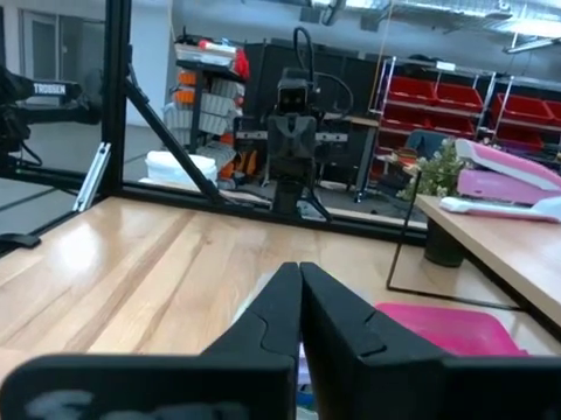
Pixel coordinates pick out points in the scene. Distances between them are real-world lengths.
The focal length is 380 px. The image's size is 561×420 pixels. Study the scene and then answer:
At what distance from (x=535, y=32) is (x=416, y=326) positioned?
5222 millimetres

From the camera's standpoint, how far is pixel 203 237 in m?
0.641

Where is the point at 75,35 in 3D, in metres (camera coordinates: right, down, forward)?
(-2.477, -2.110, 4.392)

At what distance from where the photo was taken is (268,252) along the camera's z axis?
2.043 feet

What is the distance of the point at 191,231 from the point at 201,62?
2242mm

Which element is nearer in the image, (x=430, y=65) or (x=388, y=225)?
(x=388, y=225)

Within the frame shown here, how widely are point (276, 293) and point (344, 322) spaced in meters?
0.018

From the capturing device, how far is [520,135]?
13.893ft

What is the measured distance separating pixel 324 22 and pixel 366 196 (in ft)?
6.856

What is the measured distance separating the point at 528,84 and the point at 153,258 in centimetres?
493.0

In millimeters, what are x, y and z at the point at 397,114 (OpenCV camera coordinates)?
(1297, -1058, 4266)

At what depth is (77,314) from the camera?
38.4 centimetres

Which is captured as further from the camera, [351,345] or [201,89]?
[201,89]

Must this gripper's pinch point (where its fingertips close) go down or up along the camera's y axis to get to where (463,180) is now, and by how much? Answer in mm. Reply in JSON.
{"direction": "up", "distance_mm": 53}

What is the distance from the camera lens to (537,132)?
4.209m

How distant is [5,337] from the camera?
332 millimetres

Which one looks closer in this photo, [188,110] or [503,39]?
[188,110]

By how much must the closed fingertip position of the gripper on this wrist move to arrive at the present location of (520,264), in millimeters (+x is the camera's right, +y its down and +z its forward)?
(187, 25, 201)

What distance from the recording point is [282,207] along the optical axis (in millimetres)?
765

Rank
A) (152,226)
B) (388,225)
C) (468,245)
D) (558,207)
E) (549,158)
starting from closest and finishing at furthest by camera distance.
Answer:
(468,245)
(558,207)
(152,226)
(388,225)
(549,158)

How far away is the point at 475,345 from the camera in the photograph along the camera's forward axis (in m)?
0.427

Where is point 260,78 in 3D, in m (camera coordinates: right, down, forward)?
(-0.191, -1.194, 3.423)

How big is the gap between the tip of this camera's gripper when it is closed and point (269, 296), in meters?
0.030

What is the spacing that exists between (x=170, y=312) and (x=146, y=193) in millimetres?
407

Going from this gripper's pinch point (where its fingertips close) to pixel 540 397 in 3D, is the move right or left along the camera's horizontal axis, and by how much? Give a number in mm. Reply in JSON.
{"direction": "right", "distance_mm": 20}

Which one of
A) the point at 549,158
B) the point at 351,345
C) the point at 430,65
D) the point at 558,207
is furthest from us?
the point at 430,65

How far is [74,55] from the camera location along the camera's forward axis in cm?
444.3
